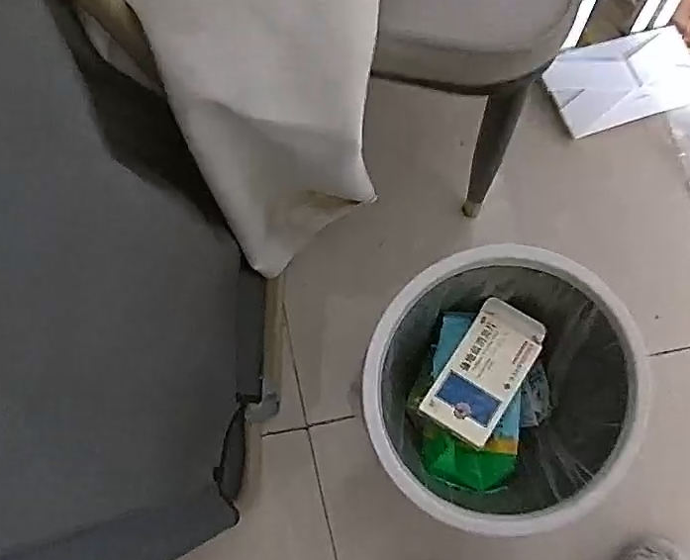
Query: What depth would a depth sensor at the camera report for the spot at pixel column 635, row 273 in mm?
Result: ~758 mm
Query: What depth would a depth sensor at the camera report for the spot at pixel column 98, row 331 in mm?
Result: ~391 mm
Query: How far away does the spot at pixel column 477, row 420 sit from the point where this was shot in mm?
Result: ~542 mm
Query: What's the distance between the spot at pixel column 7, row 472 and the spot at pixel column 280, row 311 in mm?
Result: ~511 mm
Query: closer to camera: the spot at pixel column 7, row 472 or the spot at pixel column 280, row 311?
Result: The spot at pixel column 7, row 472
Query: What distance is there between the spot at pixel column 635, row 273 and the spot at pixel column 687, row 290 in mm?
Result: ~83 mm
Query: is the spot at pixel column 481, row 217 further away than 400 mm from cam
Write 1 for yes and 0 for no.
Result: 1
